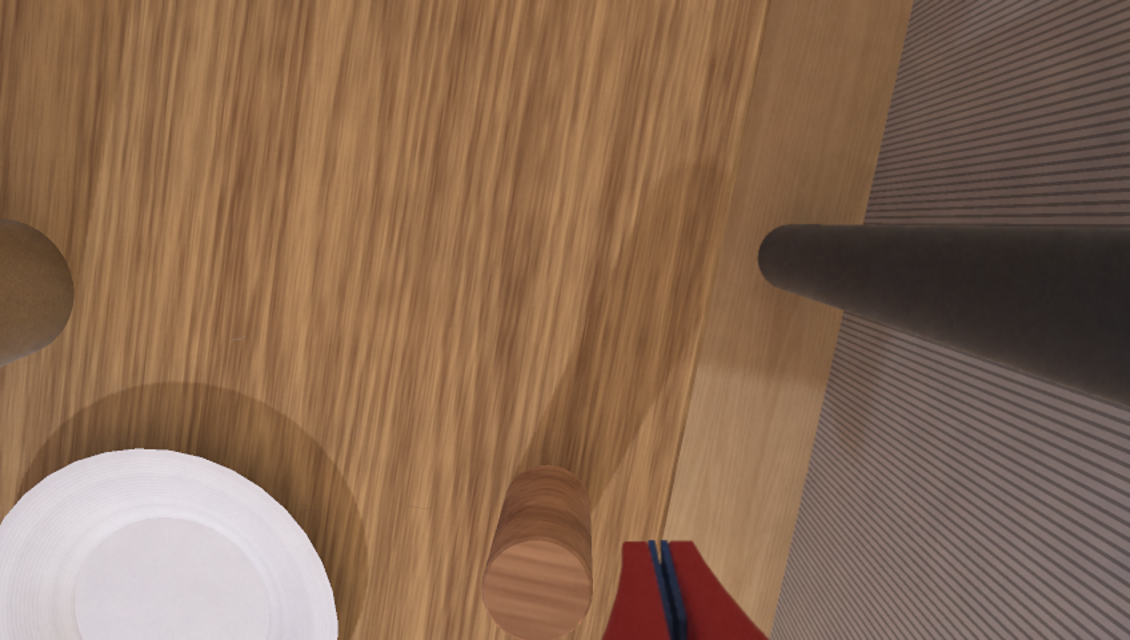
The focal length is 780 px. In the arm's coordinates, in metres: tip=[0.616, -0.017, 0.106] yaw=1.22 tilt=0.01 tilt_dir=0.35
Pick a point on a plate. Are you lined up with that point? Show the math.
Plate: at (157, 556)
Going straight down, the gripper lands at: (612, 361)
Offset right in the image: about -0.184 m
Offset up in the image: about -0.074 m
Image right, in the arm's axes = (cos(yaw), sin(yaw)) = (cos(1.22), sin(1.22)) = (0.344, 0.939)
Image up, in the arm's axes = (-sin(yaw), cos(yaw)) = (-0.939, 0.344)
Move = offset right * image right + offset up * image up = -0.184 * (0.344, 0.939) + (-0.074) * (-0.939, 0.344) = (0.006, -0.198) m
Goal = tip + move = (0.616, -0.017) + (0.006, -0.198) = (0.622, -0.215) m
Length of the move = sqrt(0.006^2 + (-0.198)^2) = 0.198 m
Lined up (within 0.02 m)? 0.198 >= 0.02, so no
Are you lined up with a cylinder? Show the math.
Cylinder: at (541, 556)
Going straight down, the gripper lands at: (612, 361)
Offset right in the image: about -0.026 m
Offset up in the image: about -0.047 m
Image right, in the arm's axes = (cos(yaw), sin(yaw)) = (cos(1.22), sin(1.22)) = (0.344, 0.939)
Image up, in the arm's axes = (-sin(yaw), cos(yaw)) = (-0.939, 0.344)
Move = offset right * image right + offset up * image up = -0.026 * (0.344, 0.939) + (-0.047) * (-0.939, 0.344) = (0.035, -0.041) m
Goal = tip + move = (0.616, -0.017) + (0.035, -0.041) = (0.651, -0.058) m
Length of the move = sqrt(0.035^2 + (-0.041)^2) = 0.054 m
Lined up (within 0.02 m)? 0.054 >= 0.02, so no
